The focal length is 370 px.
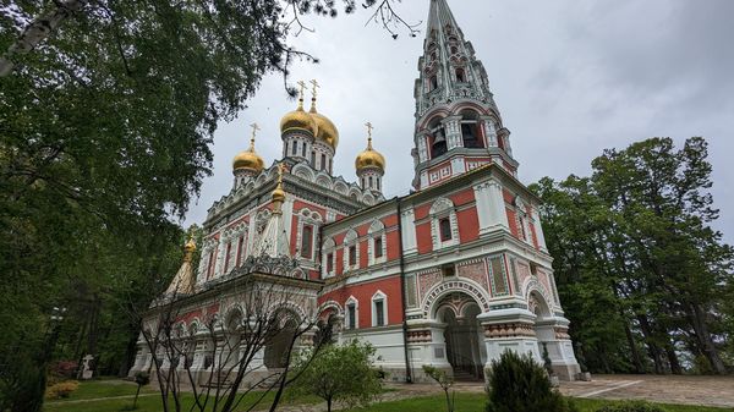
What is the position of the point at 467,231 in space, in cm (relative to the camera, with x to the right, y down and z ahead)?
(402, 102, 1489)

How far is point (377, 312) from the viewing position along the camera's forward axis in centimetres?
1667

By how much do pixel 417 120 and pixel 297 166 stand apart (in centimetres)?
765

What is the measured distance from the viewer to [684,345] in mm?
19500

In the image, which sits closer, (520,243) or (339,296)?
(520,243)

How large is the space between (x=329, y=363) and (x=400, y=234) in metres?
10.8

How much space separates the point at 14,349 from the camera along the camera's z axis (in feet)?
38.0

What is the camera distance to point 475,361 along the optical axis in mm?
16656

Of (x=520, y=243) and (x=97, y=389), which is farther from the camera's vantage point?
(x=97, y=389)

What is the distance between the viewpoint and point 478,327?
16703 mm

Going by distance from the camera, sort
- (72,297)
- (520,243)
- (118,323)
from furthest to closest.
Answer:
(118,323) > (72,297) > (520,243)

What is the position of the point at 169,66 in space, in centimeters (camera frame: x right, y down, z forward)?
(-377, -266, 712)

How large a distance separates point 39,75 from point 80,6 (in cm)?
124

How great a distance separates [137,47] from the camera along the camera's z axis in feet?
22.3

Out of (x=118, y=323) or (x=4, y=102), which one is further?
(x=118, y=323)

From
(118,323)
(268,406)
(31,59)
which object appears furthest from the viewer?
(118,323)

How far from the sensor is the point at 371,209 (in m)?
18.7

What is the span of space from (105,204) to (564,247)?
21.3 metres

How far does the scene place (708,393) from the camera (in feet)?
31.8

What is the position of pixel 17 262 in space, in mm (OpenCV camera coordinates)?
(-6657, 1073, 7117)

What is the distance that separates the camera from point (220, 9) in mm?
5977

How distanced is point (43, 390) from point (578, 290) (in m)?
19.8

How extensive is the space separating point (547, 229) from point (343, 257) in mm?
11615
